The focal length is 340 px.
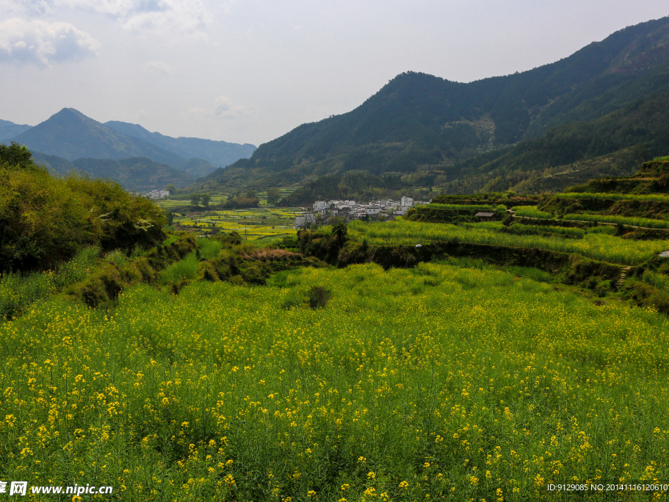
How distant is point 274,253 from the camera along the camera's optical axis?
1336 inches

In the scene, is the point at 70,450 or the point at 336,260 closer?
the point at 70,450

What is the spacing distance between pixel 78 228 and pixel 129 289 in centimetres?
556

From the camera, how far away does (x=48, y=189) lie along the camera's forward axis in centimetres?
1789

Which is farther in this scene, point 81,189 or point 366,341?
point 81,189

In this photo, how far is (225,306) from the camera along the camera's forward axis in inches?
682

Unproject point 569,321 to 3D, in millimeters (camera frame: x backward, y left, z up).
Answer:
(-16084, -11089, -3343)

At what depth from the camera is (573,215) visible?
129 feet

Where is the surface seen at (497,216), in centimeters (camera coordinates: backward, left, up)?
(-4768, -2281, 479)

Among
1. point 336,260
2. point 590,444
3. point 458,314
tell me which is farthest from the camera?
point 336,260

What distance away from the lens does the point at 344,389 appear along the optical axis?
7.97 meters

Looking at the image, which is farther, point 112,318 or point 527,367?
point 112,318

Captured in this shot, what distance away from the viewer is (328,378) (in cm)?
901

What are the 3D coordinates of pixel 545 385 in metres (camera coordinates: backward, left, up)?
(-9.67, -5.98, -3.83)

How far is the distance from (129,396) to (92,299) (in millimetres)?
11244

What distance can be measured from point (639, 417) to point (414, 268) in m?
22.1

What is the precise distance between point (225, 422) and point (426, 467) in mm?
3414

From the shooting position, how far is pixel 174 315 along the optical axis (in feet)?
47.4

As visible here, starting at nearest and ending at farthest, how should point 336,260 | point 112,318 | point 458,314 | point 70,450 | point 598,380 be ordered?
point 70,450, point 598,380, point 112,318, point 458,314, point 336,260

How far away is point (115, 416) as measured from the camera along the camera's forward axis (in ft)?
19.7

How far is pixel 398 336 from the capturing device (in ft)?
44.4

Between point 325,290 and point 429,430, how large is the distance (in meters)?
16.6

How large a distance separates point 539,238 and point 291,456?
32.2 m
